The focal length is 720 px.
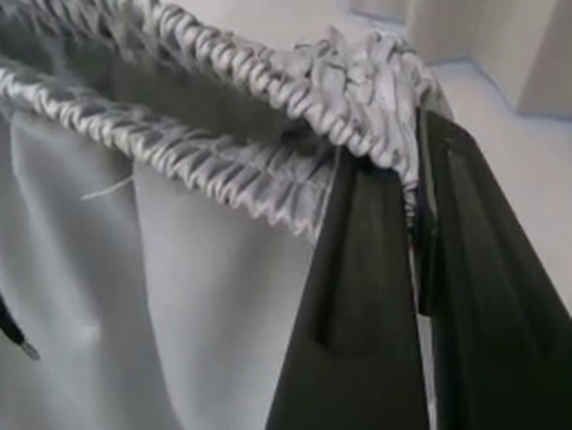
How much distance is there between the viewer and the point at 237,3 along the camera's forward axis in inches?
58.72

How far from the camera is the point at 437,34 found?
1350mm

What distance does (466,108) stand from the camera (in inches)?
53.30

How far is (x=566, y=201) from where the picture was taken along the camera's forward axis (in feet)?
4.112

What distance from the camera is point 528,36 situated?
1.232 meters
